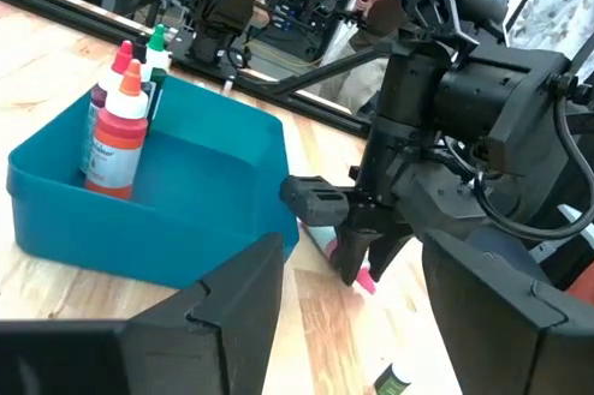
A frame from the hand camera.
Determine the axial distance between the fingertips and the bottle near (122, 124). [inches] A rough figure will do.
The along-axis distance from the fingertips to the bottle near (122, 124) works out to 7 inches.
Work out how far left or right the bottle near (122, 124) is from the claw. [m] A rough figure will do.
Seen from the wrist camera, the bottle near (122, 124) is offset from the fingertips by 0.16 metres left.
